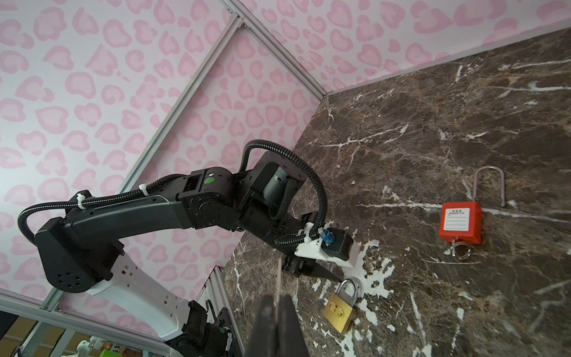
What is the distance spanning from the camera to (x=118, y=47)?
0.66 meters

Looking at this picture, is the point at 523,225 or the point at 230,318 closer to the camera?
the point at 523,225

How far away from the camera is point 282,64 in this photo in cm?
87.6

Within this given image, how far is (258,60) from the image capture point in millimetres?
838

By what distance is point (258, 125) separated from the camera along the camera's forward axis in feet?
2.87

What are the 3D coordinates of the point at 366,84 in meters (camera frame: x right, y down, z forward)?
(0.235, -0.257, 0.697)

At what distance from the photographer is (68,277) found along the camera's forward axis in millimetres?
347

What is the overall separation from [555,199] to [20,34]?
1.09m

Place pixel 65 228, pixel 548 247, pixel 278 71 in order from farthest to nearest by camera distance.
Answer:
pixel 278 71
pixel 65 228
pixel 548 247

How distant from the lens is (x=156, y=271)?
78.9 centimetres

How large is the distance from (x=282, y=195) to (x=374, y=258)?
0.19 meters

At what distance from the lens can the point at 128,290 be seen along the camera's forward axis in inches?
16.14

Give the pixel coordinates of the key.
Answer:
(279, 275)

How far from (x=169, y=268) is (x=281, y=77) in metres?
0.75

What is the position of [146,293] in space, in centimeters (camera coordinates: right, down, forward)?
(-26.0, 20.0, 43.7)

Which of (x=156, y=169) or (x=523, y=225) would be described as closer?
(x=523, y=225)

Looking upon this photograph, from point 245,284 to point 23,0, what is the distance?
900 millimetres

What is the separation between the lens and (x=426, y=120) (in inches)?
18.29
